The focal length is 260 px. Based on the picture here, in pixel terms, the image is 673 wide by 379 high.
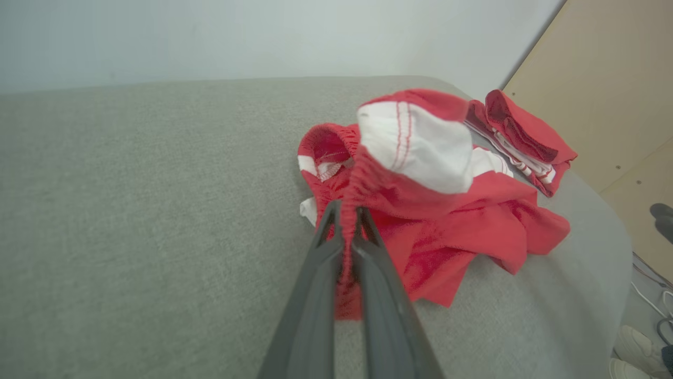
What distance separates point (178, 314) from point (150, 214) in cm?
6.9

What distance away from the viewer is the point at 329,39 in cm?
53.3

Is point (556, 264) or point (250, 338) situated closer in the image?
point (250, 338)

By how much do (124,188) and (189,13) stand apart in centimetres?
35.7

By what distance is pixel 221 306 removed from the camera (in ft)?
0.448

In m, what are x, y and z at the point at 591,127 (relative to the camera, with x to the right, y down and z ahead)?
(0.730, -0.207, 0.693)

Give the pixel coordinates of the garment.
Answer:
(420,158)

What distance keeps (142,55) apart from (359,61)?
0.427 metres

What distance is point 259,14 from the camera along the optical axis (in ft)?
1.423

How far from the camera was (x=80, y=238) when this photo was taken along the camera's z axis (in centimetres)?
13.5

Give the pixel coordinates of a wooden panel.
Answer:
(604, 95)

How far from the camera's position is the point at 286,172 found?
0.731 feet

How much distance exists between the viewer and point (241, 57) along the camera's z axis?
1.524 feet

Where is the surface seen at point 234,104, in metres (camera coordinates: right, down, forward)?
(-0.114, -0.106, 0.281)

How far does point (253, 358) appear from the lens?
0.416 ft

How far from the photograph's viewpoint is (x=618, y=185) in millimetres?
689

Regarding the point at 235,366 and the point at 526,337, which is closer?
the point at 235,366

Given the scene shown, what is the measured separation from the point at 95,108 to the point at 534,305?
43.5cm

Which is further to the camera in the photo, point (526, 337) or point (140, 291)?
point (526, 337)
